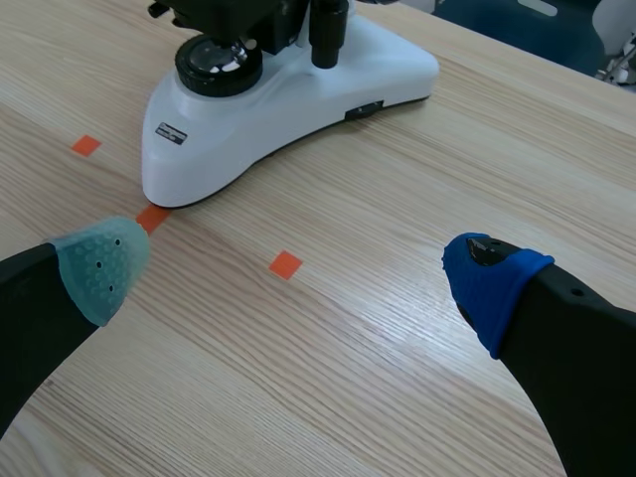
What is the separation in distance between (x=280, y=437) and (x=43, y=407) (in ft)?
0.495

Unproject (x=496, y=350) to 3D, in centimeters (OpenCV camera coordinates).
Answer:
(4.4, 2.9, 9.8)

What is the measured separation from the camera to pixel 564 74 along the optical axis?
0.448 metres

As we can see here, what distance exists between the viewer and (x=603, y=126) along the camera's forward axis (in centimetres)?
40.8

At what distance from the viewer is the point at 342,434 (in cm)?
24.8

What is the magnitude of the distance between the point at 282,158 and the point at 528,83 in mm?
298

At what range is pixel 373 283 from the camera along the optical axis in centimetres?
30.0

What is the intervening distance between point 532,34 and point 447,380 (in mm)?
1059

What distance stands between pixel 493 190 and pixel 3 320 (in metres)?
0.360

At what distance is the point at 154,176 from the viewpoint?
0.292 metres

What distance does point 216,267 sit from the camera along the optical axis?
29.7cm

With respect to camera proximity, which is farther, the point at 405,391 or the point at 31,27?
the point at 31,27

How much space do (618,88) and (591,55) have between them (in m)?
0.686

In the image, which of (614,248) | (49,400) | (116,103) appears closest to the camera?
(49,400)

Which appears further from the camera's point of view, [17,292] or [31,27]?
[31,27]

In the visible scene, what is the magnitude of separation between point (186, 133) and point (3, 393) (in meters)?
0.237

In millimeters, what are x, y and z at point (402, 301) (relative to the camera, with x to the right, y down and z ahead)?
(59, 49, 295)

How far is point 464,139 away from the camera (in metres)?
0.383

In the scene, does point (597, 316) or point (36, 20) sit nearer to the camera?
point (597, 316)

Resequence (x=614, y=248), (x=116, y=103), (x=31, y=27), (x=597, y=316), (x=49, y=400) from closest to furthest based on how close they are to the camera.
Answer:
(x=597, y=316), (x=49, y=400), (x=614, y=248), (x=116, y=103), (x=31, y=27)

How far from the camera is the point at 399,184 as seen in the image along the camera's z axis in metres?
0.350

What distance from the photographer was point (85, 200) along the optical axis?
0.318m

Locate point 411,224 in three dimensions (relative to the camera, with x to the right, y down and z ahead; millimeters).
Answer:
(74, -11, 330)
